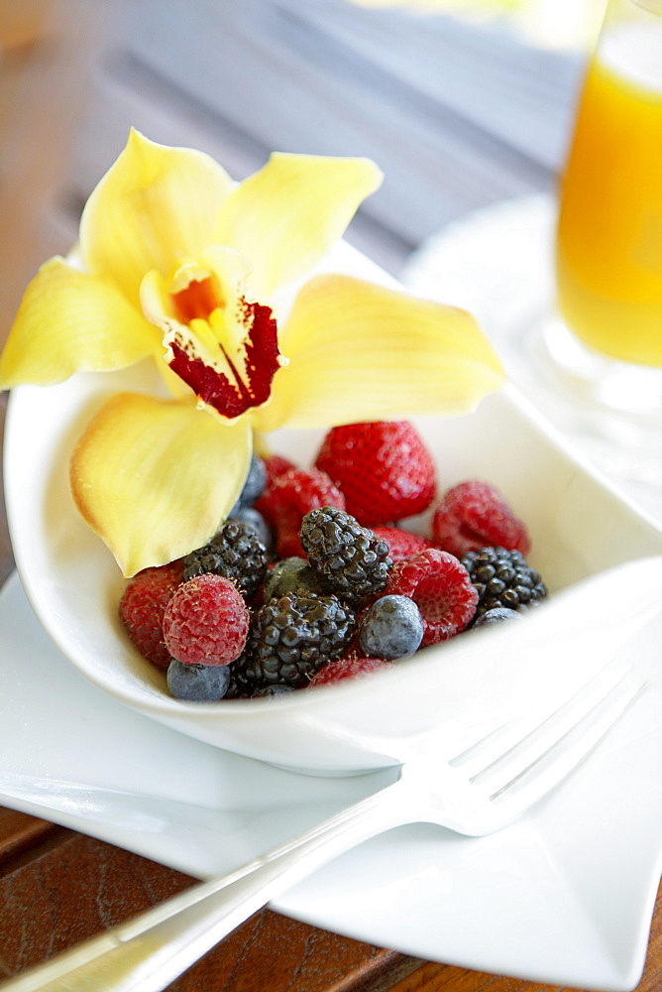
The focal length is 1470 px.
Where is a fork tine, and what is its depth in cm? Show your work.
Location: (532, 730)
Edges: (465, 774), (629, 667)
Apparent size = √((629 − 465)² + (774 − 667)²) = 196 px
True size ≈ 4.0 cm
Distance from the camera = focal length × true size ÷ apparent size = 1470 × 4.0 ÷ 196 = 30.0 cm
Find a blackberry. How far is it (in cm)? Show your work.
Location: (295, 639)
Edges: (242, 676), (344, 605)
Apparent size = √((344 − 242)² + (676 − 605)²) = 124 px
True size ≈ 2.4 cm
Distance from the camera = focal length × true size ÷ apparent size = 1470 × 2.4 ÷ 124 = 28.5 cm
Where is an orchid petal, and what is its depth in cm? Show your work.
Location: (376, 357)
Edges: (276, 373), (495, 353)
Apparent size = √((495 − 276)² + (373 − 353)²) = 220 px
True size ≈ 4.9 cm
Distance from the camera = focal length × true size ÷ apparent size = 1470 × 4.9 ÷ 220 = 32.7 cm
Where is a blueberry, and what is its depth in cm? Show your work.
Location: (391, 628)
Edges: (366, 653), (415, 605)
Apparent size = √((415 − 366)² + (653 − 605)²) = 69 px
True size ≈ 1.3 cm
Distance from the camera = focal length × true size ÷ apparent size = 1470 × 1.3 ÷ 69 = 27.7 cm
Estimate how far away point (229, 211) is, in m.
0.33
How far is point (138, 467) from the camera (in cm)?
31.6
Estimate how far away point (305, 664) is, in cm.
28.8
